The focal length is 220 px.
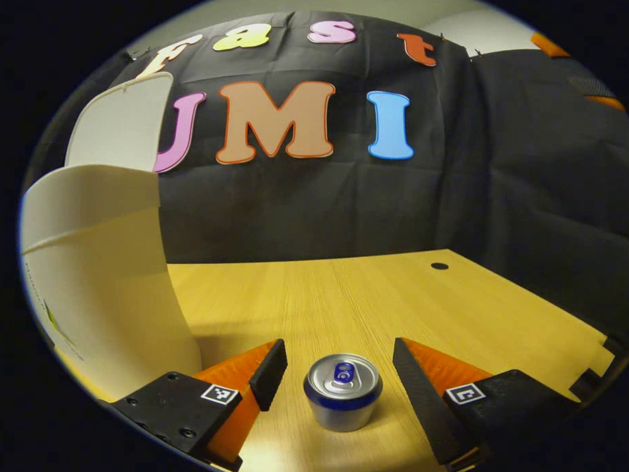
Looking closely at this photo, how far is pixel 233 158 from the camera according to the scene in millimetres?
548

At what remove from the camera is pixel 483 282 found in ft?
1.325

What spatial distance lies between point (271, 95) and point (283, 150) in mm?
205

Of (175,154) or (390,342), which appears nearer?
(390,342)

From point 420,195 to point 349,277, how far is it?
16.03 inches

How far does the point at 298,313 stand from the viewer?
0.367m

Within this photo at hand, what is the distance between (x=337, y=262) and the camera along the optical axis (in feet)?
2.039

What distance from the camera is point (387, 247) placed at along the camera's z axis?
72.5cm

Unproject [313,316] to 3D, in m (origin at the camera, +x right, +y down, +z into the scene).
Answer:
(-0.005, 0.159, 0.357)

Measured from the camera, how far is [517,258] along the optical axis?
55.5 centimetres

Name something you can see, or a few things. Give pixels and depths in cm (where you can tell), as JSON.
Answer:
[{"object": "white garbage bin", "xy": [103, 293]}, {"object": "silver pop can", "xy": [343, 392]}, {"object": "wooden desktop", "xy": [384, 300], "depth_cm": 39.2}]

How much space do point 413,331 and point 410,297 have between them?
0.116 metres

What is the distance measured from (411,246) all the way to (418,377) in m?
0.719

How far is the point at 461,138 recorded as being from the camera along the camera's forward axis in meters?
0.533

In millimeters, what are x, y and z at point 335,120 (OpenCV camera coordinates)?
(49, -391, 557)

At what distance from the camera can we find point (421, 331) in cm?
28.2

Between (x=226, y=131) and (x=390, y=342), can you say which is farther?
(x=226, y=131)
